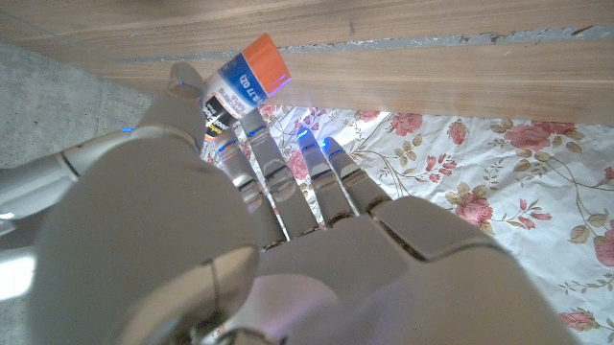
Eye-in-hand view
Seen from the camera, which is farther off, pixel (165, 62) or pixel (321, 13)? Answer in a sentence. Ranking pixel (165, 62) and pixel (321, 13) by depth, the farther comes out as pixel (165, 62).
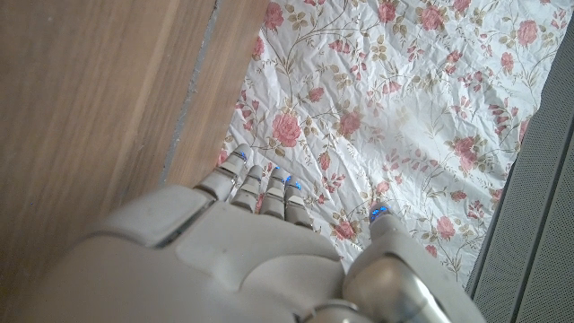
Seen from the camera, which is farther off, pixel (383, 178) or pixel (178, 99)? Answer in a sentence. Ranking pixel (383, 178) and pixel (178, 99) by depth, the farther comes out as pixel (383, 178).
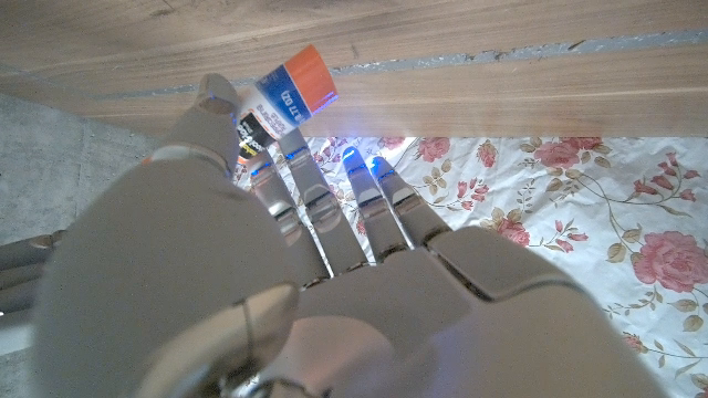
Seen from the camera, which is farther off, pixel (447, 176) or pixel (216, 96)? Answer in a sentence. Ranking pixel (447, 176) and pixel (216, 96) by depth, the farther comes out as pixel (447, 176).
